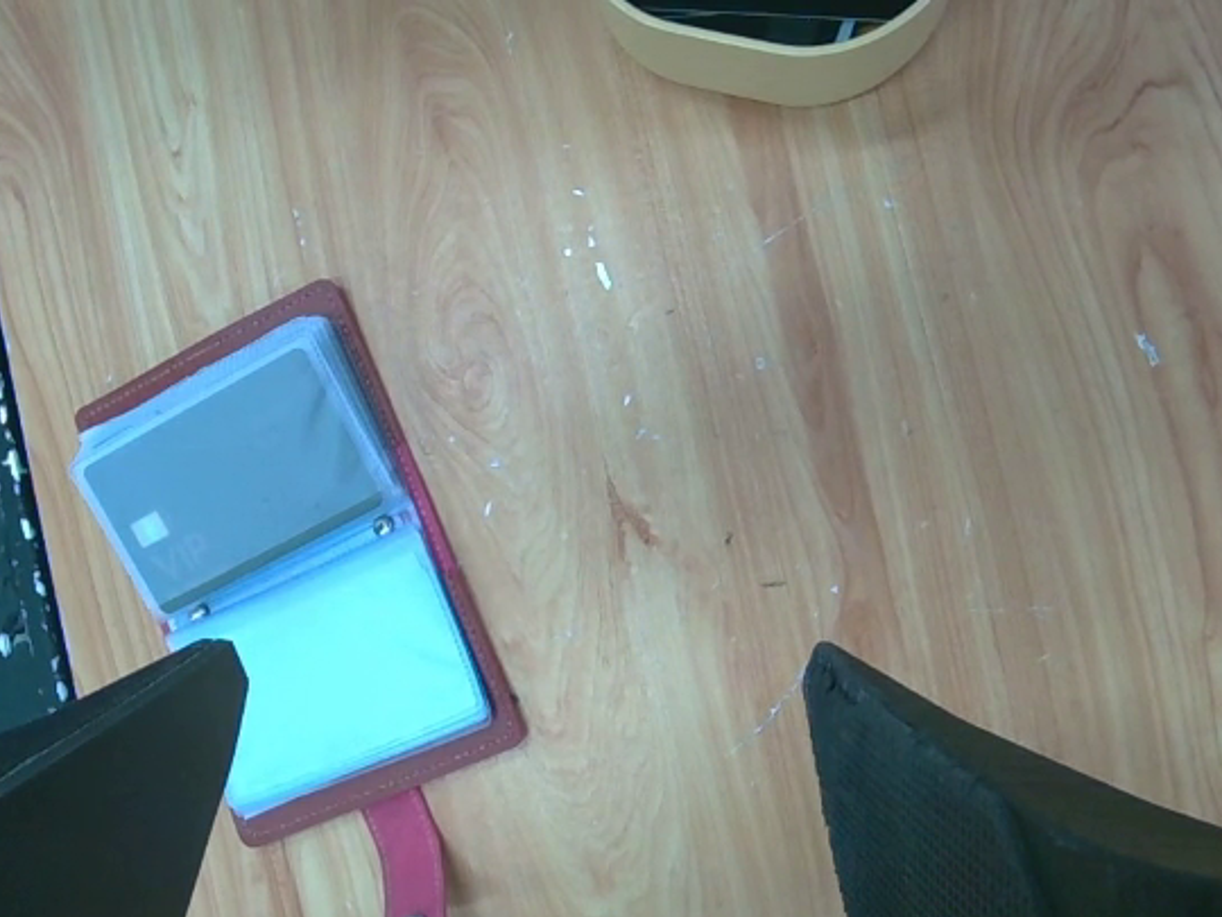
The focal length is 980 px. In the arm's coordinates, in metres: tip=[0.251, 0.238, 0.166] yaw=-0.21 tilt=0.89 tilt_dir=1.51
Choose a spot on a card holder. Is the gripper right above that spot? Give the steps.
Card holder: pixel (302, 567)
Going straight down, the gripper lands at: (621, 606)
Gap right in the image: about -0.101 m
Gap up in the image: about 0.012 m
Image right, in the arm's axes = (cos(yaw), sin(yaw)) = (cos(-0.21), sin(-0.21)) = (0.978, -0.208)
Image up, in the arm's axes = (-sin(yaw), cos(yaw)) = (0.208, 0.978)
Move = gap right * image right + gap up * image up = -0.101 * (0.978, -0.208) + 0.012 * (0.208, 0.978) = (-0.096, 0.033) m
Goal = tip + move = (0.251, 0.238) + (-0.096, 0.033) = (0.155, 0.271) m
Length of the move = sqrt((-0.096)^2 + 0.033^2) = 0.102 m
Lined up (within 0.02 m)? 0.102 >= 0.02, so no
